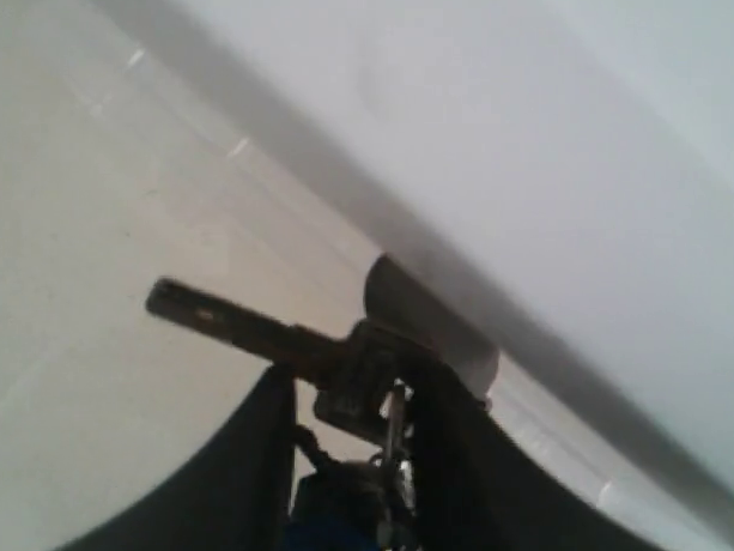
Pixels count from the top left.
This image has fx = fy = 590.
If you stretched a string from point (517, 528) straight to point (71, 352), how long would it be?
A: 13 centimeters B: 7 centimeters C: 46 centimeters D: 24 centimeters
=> D
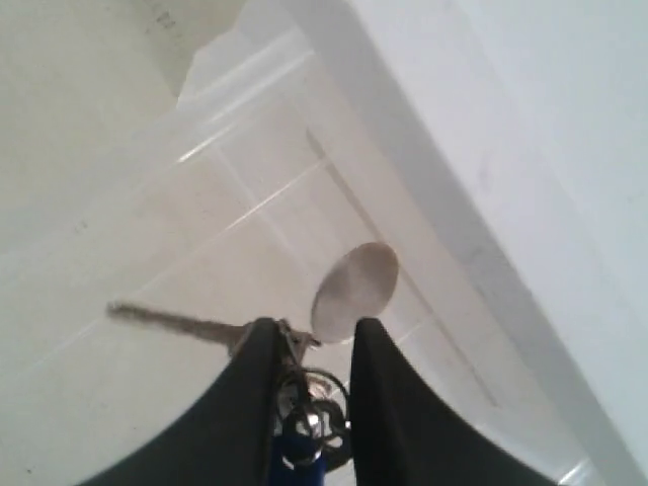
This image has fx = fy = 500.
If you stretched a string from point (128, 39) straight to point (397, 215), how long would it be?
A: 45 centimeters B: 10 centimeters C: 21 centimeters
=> C
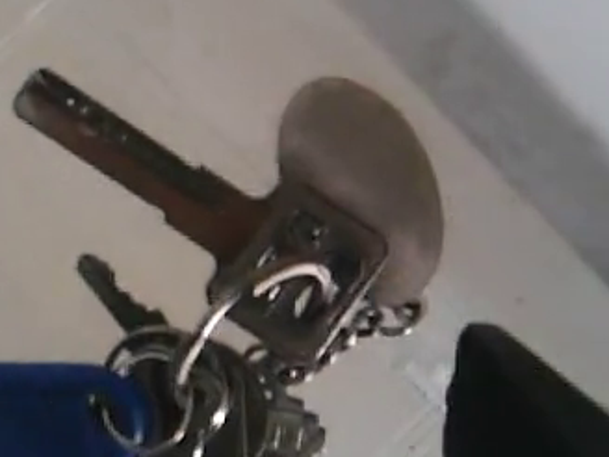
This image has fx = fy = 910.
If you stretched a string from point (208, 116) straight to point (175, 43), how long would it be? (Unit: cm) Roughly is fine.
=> 3 centimeters.
